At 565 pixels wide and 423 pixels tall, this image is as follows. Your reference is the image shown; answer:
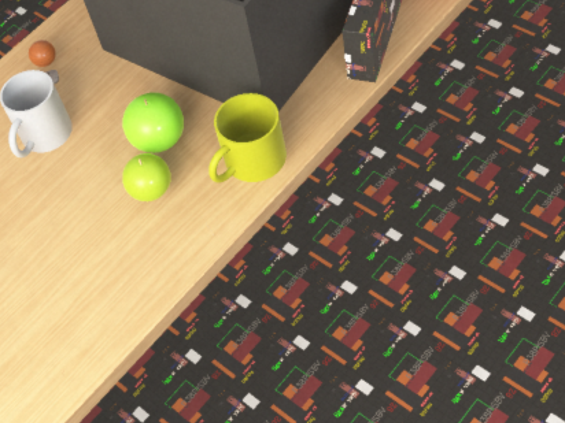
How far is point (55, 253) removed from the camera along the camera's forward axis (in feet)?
4.13

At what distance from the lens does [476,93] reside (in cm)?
251.9

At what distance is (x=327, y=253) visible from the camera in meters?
2.32

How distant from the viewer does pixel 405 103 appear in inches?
99.62

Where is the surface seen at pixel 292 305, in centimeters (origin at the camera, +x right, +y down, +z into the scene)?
(2.2, 21.1, 225.3)

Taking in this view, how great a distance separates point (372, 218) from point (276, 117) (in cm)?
114.9

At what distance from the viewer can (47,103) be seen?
1292 millimetres

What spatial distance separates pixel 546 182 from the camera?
7.711ft

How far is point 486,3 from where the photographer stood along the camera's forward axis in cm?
268.3

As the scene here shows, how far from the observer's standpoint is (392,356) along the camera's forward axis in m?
2.16

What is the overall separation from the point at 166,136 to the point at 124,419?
104.2 centimetres

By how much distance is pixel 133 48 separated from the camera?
139.0 cm

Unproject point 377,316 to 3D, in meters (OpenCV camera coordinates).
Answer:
(0.207, 0.229, 2.213)

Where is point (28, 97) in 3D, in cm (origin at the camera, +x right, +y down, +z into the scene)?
(-35.4, -15.8, 135.9)
